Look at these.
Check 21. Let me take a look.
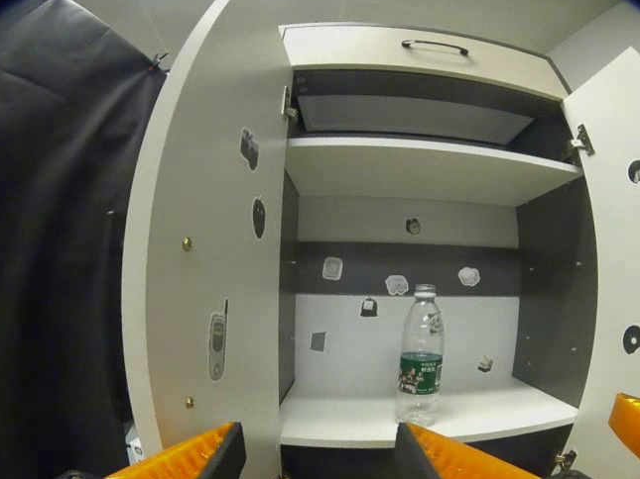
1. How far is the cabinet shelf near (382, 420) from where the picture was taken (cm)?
About 38.0 centimetres.
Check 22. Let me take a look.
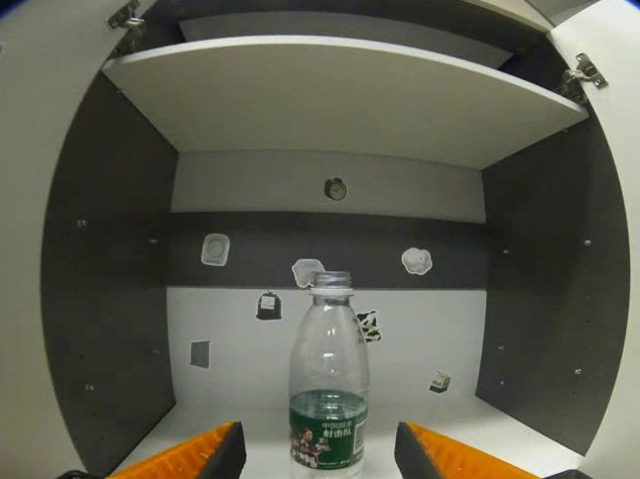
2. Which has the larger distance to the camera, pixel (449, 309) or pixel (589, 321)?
Pixel (449, 309).
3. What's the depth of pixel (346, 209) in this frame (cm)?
About 44.8 centimetres.
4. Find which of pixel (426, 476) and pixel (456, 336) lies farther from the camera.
Pixel (456, 336).
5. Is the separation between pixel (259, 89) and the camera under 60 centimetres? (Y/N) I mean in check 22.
Y.
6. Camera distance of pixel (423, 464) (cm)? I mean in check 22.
About 8.8 centimetres.
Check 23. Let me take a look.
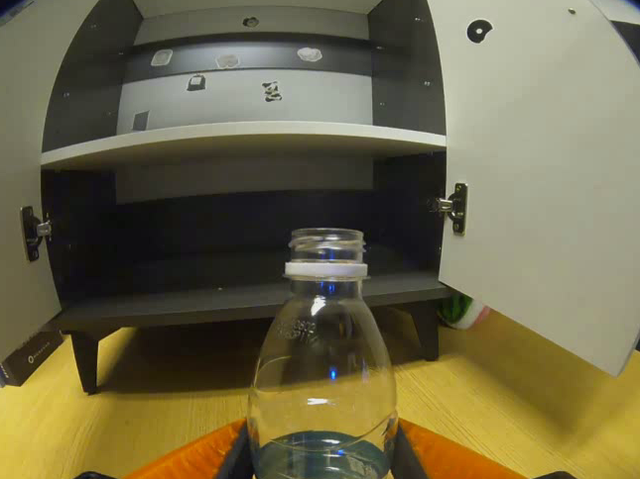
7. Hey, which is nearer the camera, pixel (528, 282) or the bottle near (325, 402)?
The bottle near (325, 402).
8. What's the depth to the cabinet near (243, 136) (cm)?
About 28.2 centimetres.
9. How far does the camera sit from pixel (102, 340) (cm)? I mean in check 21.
About 54.8 centimetres.
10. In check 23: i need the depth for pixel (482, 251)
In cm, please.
About 28.2 centimetres.
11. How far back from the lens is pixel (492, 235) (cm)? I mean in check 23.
About 27.0 centimetres.
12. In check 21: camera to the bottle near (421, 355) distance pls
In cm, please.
About 36.5 centimetres.
